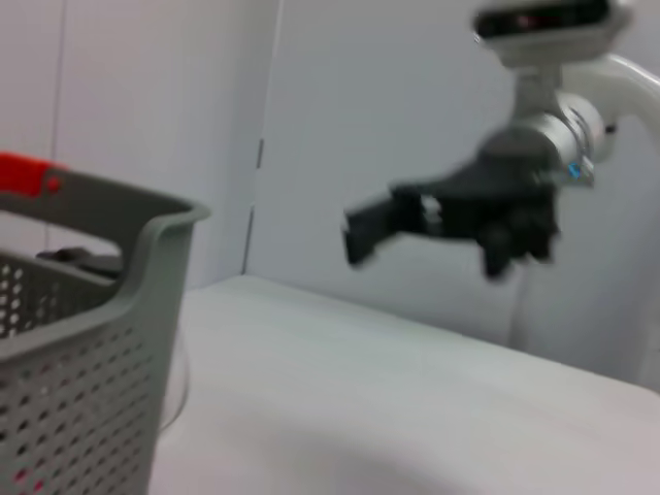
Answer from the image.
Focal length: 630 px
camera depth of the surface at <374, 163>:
0.871 m
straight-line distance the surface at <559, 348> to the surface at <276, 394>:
0.450 m
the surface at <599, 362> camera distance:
0.826 m
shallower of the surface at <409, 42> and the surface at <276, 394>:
the surface at <276, 394>
